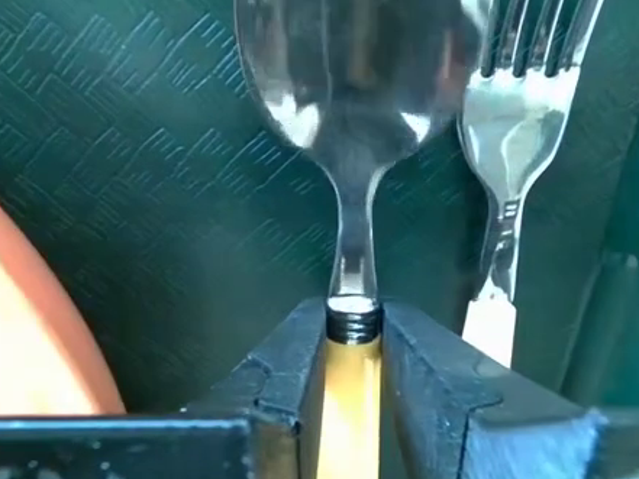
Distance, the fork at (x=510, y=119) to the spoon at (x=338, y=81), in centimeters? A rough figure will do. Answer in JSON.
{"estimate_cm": 4}
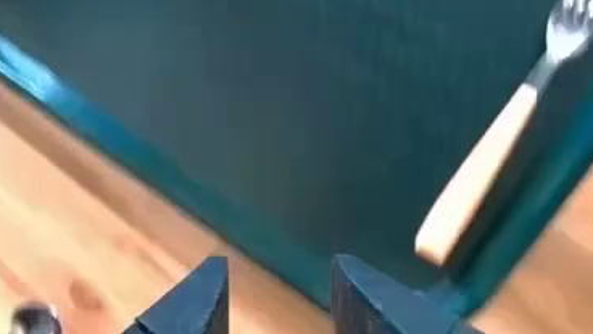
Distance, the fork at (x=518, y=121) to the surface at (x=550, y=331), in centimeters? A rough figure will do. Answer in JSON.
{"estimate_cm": 13}
